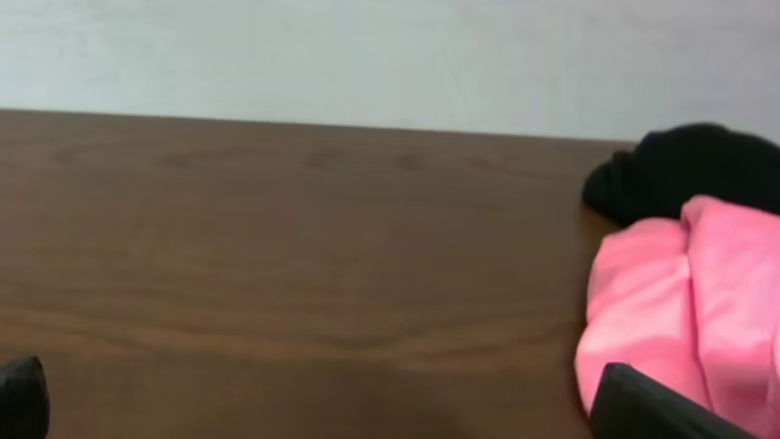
fingertips → the pink garment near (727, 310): 29 cm
